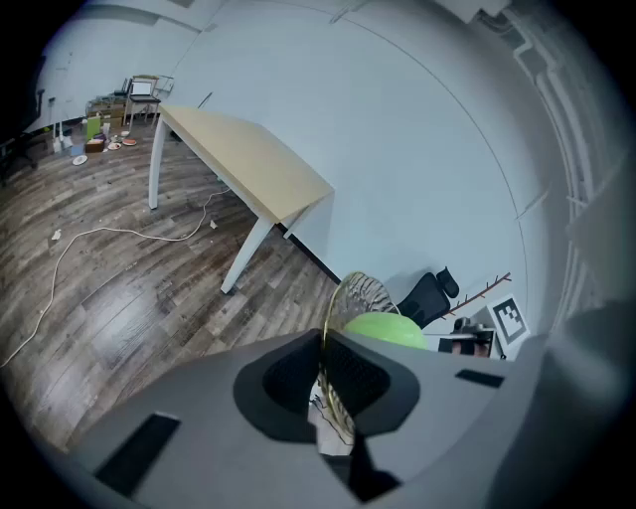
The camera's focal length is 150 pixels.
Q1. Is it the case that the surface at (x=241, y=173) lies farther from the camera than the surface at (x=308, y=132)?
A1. No

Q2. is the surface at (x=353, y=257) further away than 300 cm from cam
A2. No

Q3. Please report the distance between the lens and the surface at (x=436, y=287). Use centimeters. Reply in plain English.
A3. 110.7 cm.

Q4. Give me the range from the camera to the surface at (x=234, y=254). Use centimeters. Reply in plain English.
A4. Maybe 108.2 cm.

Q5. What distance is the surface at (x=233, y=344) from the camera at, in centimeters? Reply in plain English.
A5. 74.0 cm, roughly.

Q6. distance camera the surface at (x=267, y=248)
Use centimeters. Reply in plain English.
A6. Its depth is about 136.2 cm.

